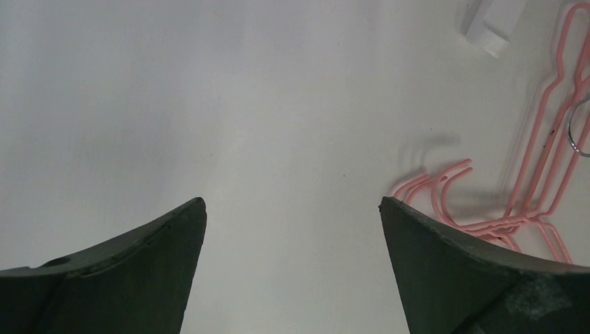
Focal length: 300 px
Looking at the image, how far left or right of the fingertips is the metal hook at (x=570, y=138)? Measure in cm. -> right: 25.4 cm
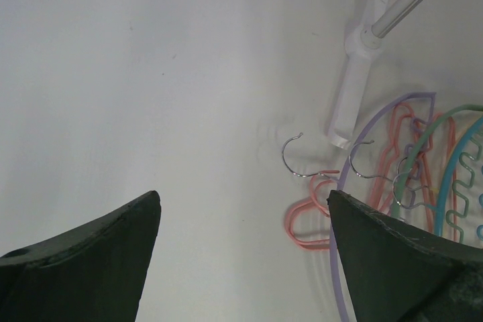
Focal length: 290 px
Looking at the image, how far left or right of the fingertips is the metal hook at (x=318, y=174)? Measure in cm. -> right: 10.0 cm
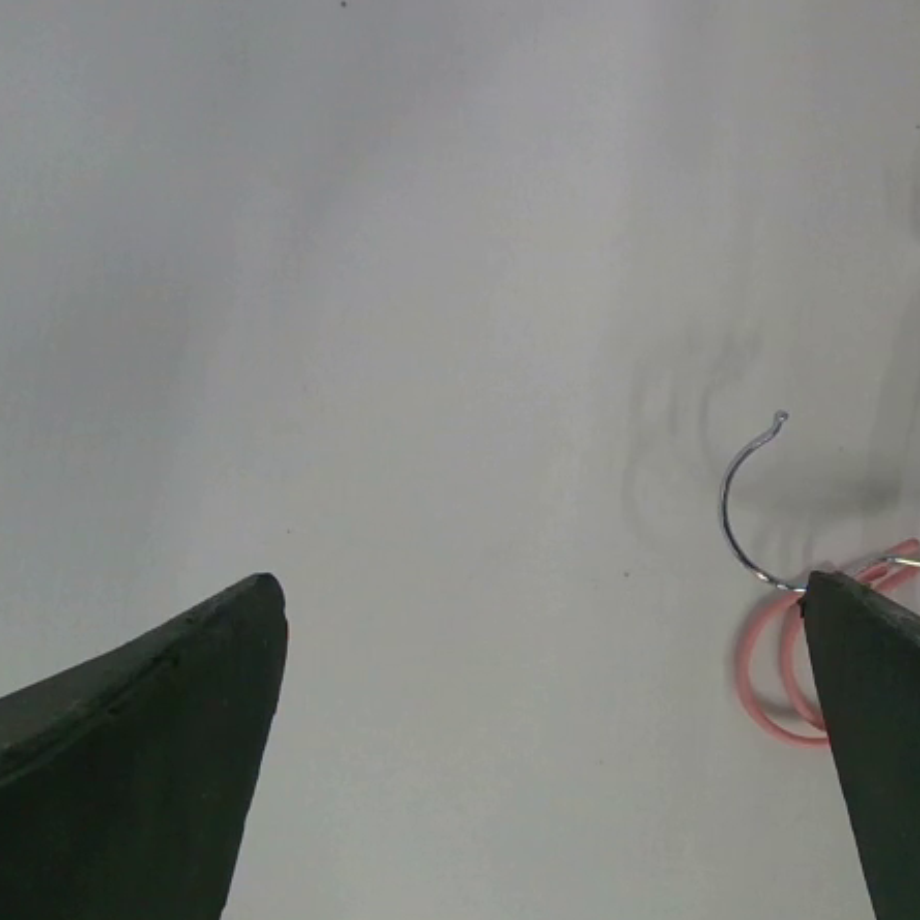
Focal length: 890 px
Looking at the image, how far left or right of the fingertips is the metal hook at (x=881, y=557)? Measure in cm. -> right: 11.8 cm
